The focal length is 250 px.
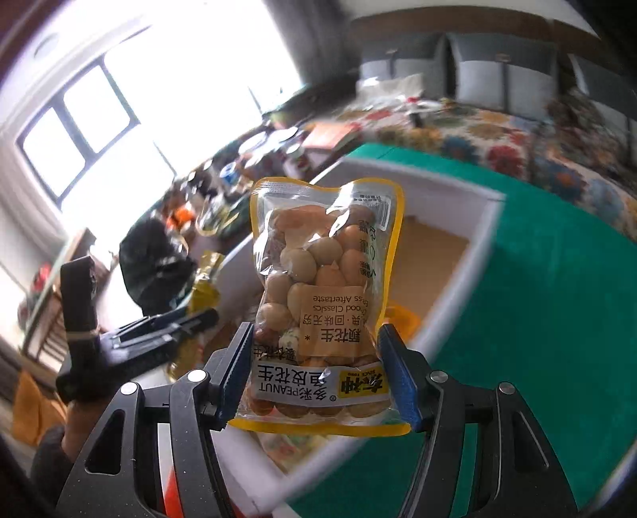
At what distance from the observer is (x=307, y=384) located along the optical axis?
0.317 feet

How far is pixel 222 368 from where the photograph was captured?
0.082 meters

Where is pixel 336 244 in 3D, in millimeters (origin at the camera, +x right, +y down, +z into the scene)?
(11, -10, 123)

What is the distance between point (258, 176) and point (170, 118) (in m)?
2.144

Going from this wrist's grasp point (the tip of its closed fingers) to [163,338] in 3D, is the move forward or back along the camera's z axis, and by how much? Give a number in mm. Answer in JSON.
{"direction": "forward", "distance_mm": 44}

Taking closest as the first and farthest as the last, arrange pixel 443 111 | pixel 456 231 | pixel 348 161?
pixel 456 231 → pixel 348 161 → pixel 443 111

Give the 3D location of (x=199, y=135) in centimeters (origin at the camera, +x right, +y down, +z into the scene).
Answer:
(-127.9, -143.2, 224.6)

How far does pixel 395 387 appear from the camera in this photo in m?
0.085

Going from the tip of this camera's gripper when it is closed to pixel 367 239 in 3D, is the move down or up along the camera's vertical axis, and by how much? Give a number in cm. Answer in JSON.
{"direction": "up", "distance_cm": 4.9}

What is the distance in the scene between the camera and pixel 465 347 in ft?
0.840

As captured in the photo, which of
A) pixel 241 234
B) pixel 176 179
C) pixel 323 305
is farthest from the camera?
pixel 176 179

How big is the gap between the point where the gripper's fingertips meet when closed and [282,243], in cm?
5.2

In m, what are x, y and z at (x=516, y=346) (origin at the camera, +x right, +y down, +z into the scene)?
(0.258, 0.104, 0.223)

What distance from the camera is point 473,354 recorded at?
0.245 metres

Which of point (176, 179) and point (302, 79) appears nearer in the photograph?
point (176, 179)

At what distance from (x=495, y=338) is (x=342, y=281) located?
268 millimetres

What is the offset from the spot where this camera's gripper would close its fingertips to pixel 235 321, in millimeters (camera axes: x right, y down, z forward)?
(-138, 62, 275)

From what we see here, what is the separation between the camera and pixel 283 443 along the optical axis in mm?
243

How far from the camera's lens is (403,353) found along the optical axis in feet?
0.294

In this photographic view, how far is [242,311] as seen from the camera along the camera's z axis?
413 mm

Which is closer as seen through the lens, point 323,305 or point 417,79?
point 323,305

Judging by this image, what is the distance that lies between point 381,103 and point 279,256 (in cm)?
132.9

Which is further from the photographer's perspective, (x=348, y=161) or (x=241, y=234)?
(x=241, y=234)

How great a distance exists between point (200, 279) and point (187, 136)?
2709mm

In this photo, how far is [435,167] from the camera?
1.601ft

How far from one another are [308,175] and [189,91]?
225.2 cm

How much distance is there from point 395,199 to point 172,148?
2848 mm
